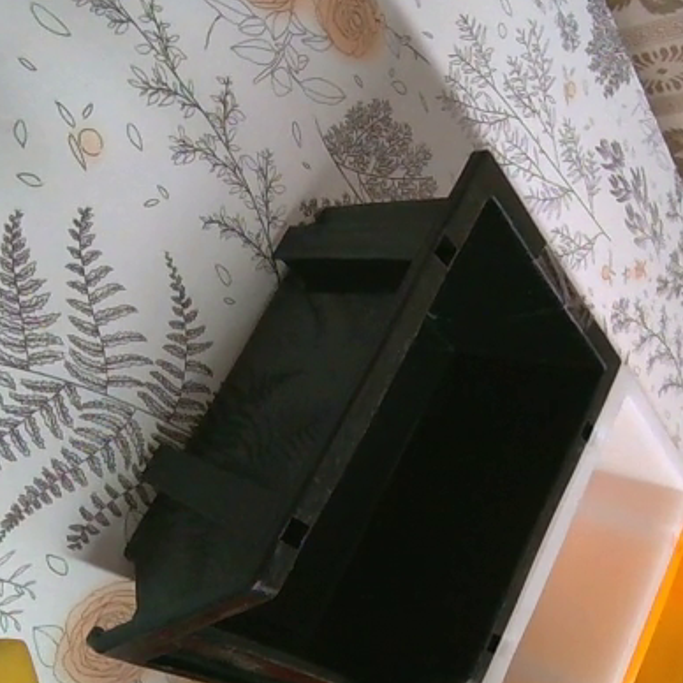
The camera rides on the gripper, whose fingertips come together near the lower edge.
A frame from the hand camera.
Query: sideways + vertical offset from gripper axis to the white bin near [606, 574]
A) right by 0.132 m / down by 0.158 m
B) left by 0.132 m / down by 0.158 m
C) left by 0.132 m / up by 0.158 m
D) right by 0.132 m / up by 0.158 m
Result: A)
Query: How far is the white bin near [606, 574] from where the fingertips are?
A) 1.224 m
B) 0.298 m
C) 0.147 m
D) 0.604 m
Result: B)
